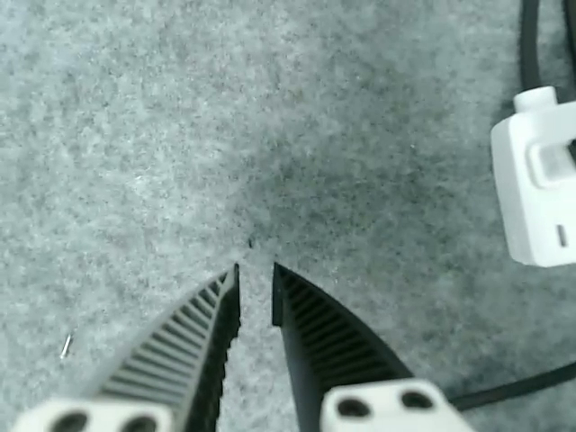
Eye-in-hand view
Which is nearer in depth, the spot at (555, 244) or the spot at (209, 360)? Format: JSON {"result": "spot at (209, 360)"}
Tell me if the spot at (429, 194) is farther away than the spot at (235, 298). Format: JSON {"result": true}
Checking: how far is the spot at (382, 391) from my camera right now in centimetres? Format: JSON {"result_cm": 7.3}
